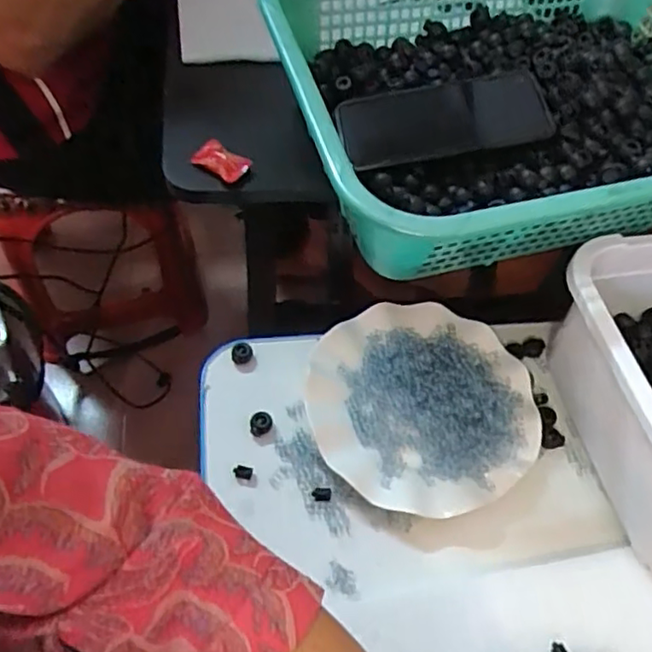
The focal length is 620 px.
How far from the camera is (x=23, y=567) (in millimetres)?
256

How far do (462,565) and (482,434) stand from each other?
3.93 inches

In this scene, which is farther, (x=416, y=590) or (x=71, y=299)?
(x=71, y=299)

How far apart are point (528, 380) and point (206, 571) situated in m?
0.326

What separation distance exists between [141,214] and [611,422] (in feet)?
2.767

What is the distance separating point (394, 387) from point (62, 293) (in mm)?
795

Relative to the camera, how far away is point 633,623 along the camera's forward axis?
43.0 centimetres

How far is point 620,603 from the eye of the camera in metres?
0.438

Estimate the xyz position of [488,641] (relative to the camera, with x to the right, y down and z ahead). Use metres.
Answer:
(0.110, 0.213, 0.418)

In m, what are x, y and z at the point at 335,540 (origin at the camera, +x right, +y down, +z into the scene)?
(0.007, 0.159, 0.458)

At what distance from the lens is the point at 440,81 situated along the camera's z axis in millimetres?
540

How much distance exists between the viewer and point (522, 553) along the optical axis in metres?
0.467

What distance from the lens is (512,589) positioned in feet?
1.449

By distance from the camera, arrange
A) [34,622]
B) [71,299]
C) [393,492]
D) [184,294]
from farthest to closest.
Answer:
1. [184,294]
2. [71,299]
3. [393,492]
4. [34,622]

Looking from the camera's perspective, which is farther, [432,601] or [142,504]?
[432,601]

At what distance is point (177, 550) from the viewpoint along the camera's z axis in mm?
294

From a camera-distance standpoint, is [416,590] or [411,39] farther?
[411,39]

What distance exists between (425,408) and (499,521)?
4.04 inches

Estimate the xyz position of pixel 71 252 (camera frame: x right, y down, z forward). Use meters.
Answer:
(-0.418, -0.121, 1.017)

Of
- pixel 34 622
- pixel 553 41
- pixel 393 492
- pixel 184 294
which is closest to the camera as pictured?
pixel 34 622

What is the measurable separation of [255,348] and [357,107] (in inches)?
8.97

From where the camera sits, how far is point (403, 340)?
539mm

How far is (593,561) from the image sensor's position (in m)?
0.457
